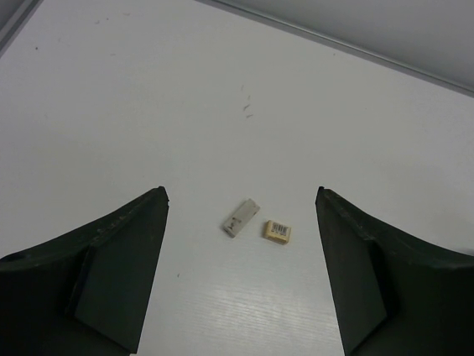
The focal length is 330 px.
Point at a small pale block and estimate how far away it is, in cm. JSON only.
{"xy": [275, 232], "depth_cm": 42.9}
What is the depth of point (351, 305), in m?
0.100
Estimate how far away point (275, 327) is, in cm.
38.6
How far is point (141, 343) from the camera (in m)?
0.340
